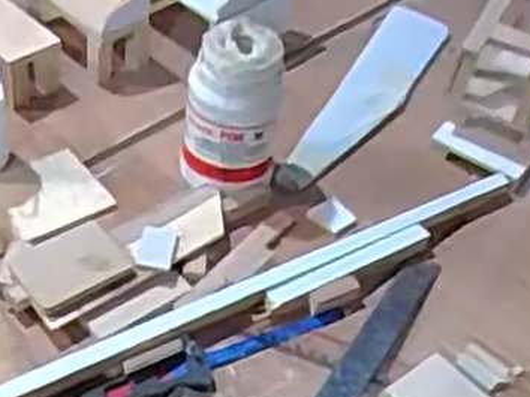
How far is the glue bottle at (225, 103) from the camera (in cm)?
77.8
